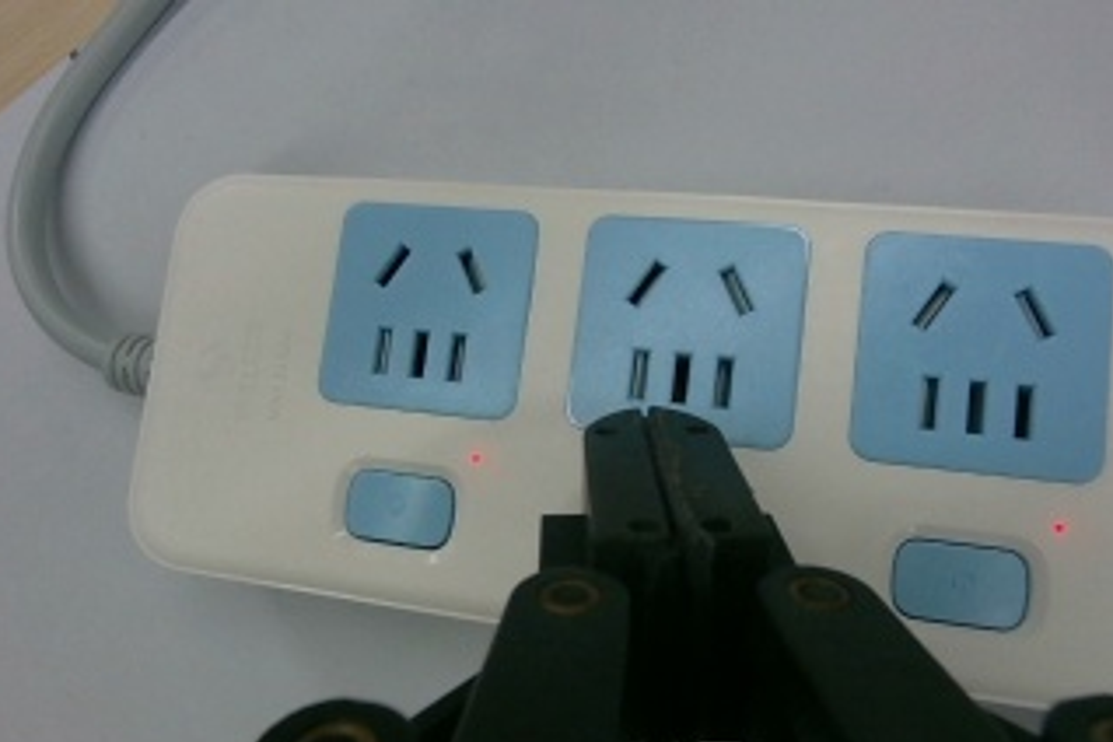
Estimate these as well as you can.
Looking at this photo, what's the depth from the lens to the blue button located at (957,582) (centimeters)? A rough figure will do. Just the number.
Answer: 10
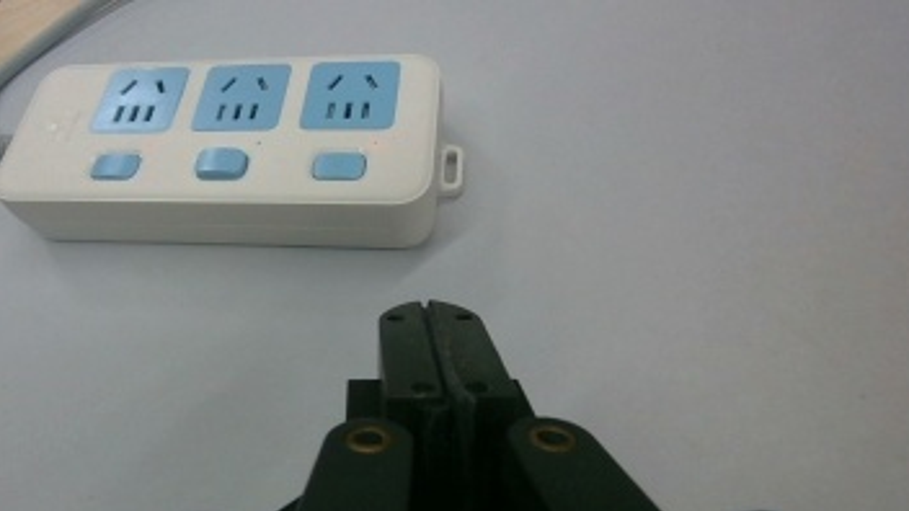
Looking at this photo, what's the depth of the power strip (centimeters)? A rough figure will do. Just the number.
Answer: 20
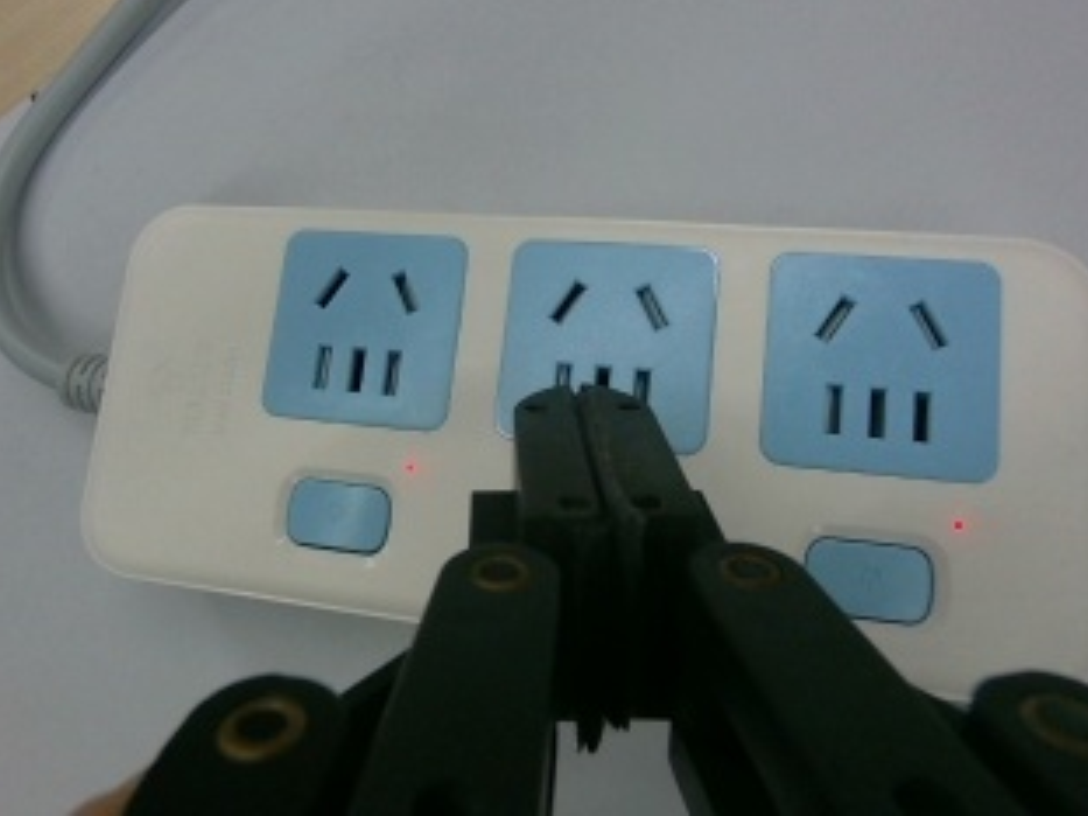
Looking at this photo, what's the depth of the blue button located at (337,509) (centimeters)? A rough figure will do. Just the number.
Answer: 13
